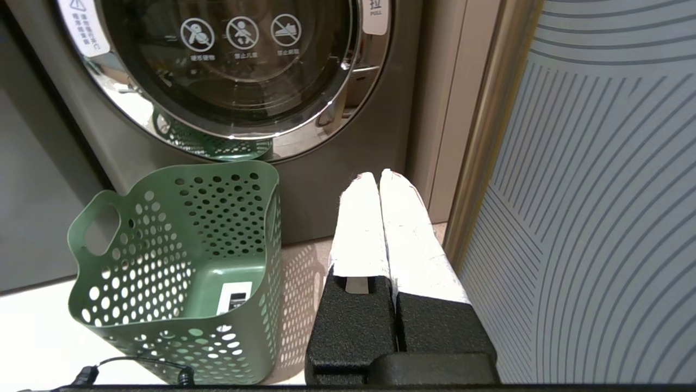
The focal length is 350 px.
Compute the depth difference, point [196, 296] minus point [299, 89].
Answer: 14.6 centimetres
Compute the depth difference, point [291, 205] minus point [177, 66].
Answer: 26.1 centimetres
